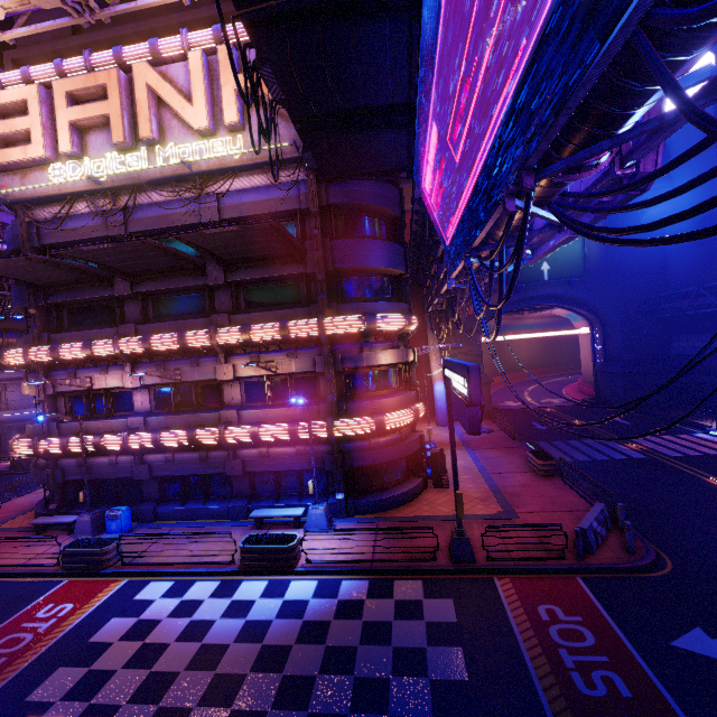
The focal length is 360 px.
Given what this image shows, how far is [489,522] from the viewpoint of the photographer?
15.3 metres

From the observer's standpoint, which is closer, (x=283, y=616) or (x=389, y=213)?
(x=283, y=616)

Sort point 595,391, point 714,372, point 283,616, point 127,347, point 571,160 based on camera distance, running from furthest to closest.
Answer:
1. point 595,391
2. point 714,372
3. point 127,347
4. point 283,616
5. point 571,160

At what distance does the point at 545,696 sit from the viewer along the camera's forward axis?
26.0 ft

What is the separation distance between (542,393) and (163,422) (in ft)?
154

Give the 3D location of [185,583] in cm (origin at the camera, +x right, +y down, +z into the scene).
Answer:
(-639, 830, 1324)

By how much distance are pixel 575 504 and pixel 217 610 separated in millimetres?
15177

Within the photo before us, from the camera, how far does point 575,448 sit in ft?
80.9

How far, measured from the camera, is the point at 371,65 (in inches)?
393

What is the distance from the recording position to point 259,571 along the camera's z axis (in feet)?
43.6

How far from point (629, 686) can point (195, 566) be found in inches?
541

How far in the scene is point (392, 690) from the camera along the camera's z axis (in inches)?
330

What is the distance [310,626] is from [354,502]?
6.65 m

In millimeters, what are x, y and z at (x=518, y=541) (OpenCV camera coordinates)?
(6099, 6997, 13695)

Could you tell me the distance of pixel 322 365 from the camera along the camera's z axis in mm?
16875

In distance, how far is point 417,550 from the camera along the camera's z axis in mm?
13688

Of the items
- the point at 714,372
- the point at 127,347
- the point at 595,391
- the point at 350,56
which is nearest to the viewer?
the point at 350,56

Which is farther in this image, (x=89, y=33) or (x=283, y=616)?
(x=89, y=33)

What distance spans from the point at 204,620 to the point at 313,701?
481 cm

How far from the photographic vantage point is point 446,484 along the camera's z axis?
19203 millimetres

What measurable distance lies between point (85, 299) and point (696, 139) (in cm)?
4917

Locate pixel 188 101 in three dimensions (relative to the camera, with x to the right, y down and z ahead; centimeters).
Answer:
(-745, -1128, 1573)

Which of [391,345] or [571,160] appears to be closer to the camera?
[571,160]
